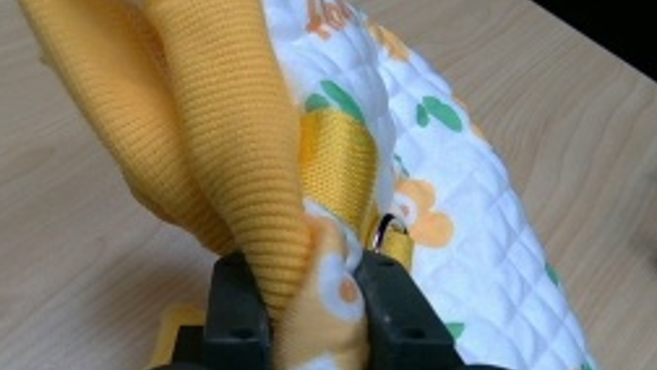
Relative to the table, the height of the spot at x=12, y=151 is 0 cm.
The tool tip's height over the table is 12 cm.
